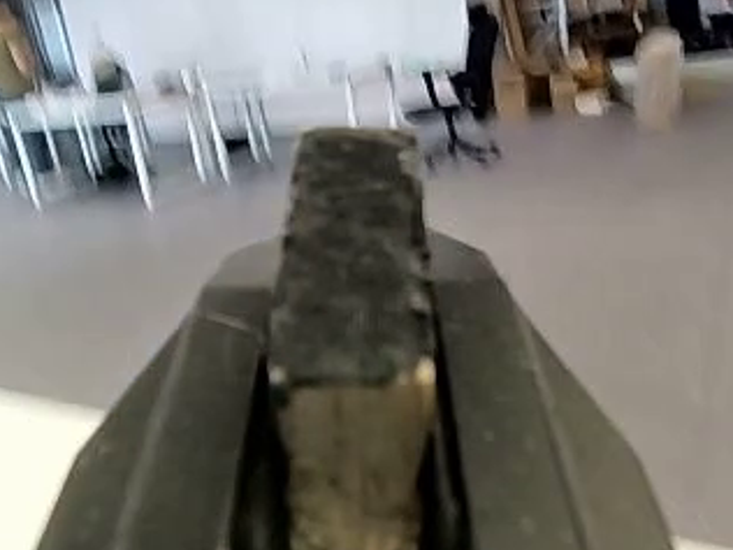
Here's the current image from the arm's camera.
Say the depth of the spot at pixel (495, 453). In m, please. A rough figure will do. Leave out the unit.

0.06

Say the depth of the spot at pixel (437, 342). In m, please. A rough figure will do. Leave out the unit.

0.07

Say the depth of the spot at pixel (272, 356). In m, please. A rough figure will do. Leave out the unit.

0.06

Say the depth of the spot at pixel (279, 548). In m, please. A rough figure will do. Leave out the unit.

0.07

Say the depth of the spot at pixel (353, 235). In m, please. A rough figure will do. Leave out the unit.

0.07

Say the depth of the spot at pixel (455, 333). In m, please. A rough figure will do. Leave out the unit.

0.07

